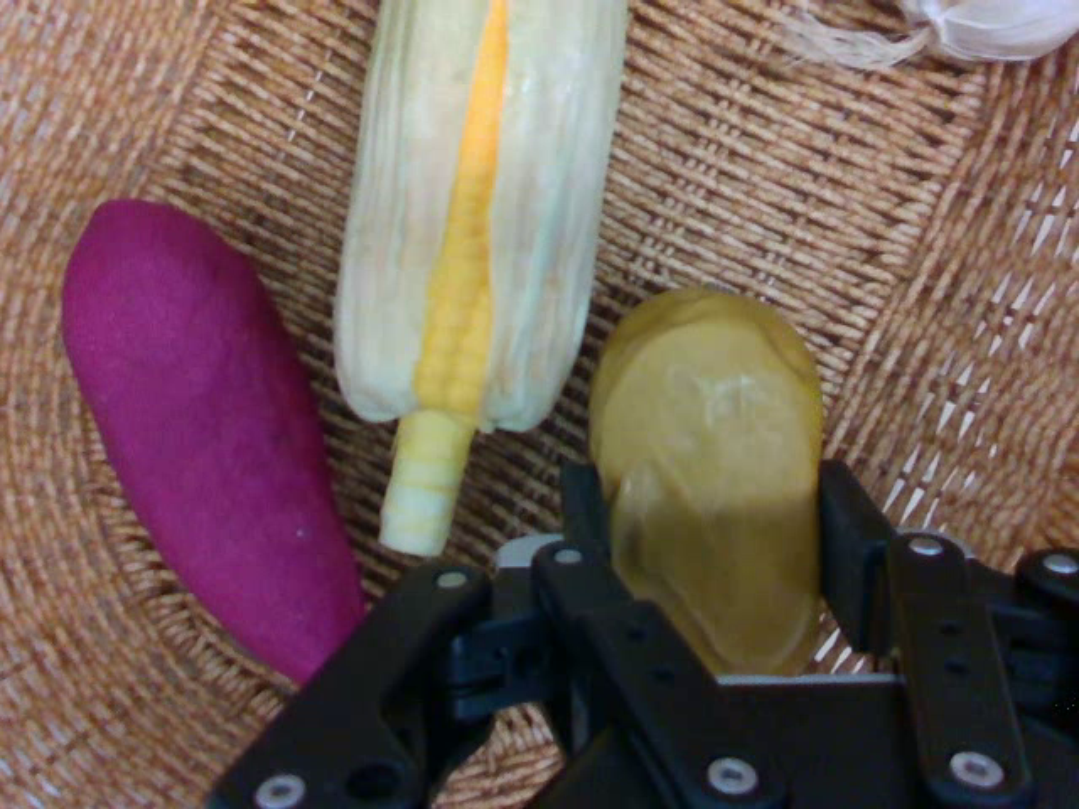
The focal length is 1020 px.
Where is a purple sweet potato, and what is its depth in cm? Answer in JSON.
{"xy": [189, 371], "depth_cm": 21.4}
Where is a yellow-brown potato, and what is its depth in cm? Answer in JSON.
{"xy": [705, 408], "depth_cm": 18.2}
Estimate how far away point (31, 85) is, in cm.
24.3
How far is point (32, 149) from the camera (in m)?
0.247
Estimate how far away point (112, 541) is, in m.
0.260
